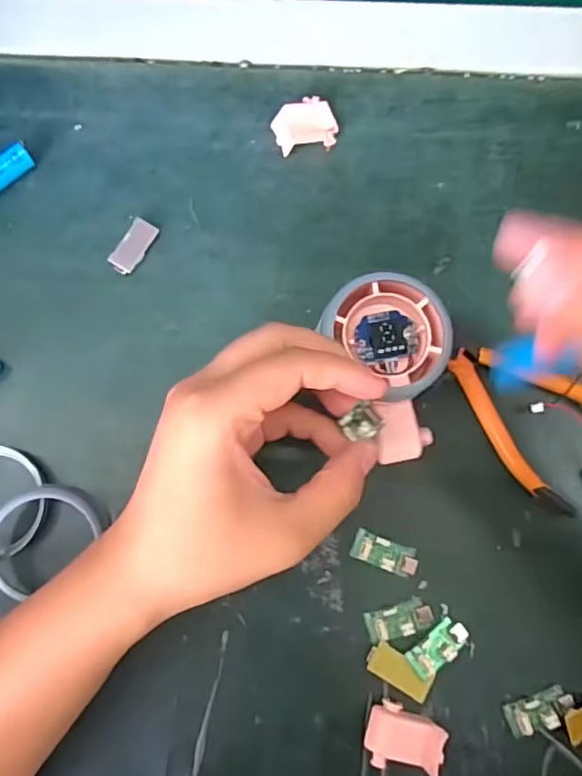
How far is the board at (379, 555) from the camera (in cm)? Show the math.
Endpoints: (353, 541), (417, 567)
True size ≈ 3.5 cm
Size in pixels = √((417 − 353)² + (567 − 541)²) = 69 px
Focal length ≈ 560 px
Distance from the camera = focal length × true size / size in pixels = 560 × 3.5 / 69 = 28.4 cm
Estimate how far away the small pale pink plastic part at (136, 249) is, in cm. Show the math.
Endpoints: (149, 222), (116, 271)
True size ≈ 3.3 cm
Size in pixels = √((149 − 116)² + (271 − 222)²) = 59 px
Distance from the camera = focal length × true size / size in pixels = 560 × 3.3 / 59 = 31.3 cm
